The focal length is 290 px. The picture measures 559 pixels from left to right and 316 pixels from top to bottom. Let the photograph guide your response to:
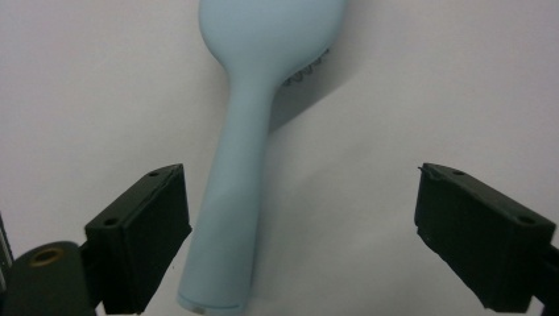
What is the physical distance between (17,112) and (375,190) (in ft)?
0.73

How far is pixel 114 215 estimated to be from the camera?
0.218 feet

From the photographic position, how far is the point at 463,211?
0.07 m

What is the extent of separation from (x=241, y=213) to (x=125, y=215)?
5.9cm

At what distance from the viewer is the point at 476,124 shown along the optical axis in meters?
0.14

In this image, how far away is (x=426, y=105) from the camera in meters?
0.14

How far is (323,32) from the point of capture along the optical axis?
13.1cm

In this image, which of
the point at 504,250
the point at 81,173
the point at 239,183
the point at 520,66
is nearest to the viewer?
the point at 504,250

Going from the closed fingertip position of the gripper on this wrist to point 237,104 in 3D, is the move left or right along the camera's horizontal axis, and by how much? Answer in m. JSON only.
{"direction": "left", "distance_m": 0.029}

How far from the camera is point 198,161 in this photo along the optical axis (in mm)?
154

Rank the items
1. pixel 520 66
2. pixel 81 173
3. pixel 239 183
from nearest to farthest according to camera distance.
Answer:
pixel 239 183 < pixel 520 66 < pixel 81 173

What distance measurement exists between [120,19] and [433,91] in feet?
0.66

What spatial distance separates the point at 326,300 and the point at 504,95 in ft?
0.43

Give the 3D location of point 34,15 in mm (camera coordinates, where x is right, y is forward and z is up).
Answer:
(-176, 205, 103)

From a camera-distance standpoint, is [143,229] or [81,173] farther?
[81,173]

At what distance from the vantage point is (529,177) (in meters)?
0.13

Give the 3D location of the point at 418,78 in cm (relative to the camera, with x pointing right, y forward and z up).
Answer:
(7.3, 14.8, 4.1)

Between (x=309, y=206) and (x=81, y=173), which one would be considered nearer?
(x=309, y=206)

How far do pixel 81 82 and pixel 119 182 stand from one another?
0.08 metres

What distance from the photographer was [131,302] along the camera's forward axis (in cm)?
6.5

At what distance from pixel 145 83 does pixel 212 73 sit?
0.04 m

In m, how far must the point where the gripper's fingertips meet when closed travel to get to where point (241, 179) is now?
0.03

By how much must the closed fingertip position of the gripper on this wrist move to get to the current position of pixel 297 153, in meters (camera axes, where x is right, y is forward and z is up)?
(-0.001, 0.035, 0.009)

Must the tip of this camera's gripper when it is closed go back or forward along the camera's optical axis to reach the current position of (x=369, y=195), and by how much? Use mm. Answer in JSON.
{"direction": "forward", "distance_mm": 23}

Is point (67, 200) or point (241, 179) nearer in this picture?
point (241, 179)

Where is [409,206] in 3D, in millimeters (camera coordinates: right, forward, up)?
(61, 132, -23)

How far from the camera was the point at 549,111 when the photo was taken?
13.4 cm
